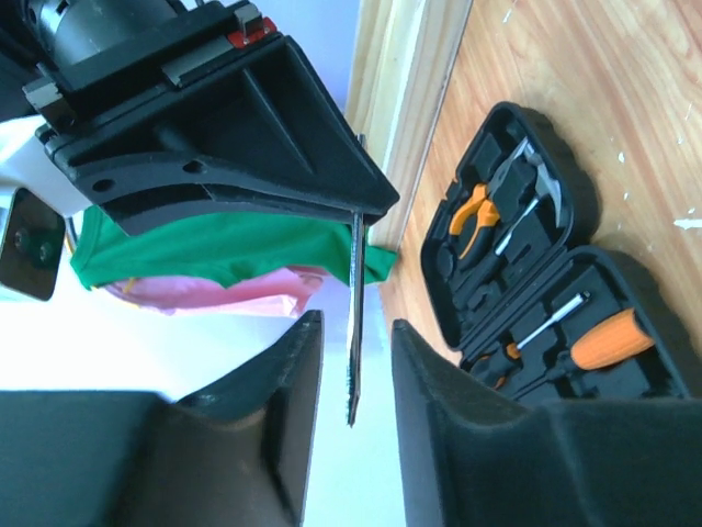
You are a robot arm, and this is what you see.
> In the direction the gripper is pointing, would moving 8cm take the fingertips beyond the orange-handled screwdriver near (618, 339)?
yes
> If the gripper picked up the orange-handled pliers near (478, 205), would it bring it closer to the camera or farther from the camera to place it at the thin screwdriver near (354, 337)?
closer
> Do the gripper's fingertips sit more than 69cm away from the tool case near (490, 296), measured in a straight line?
no
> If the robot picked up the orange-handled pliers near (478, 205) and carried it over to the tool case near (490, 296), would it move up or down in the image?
down
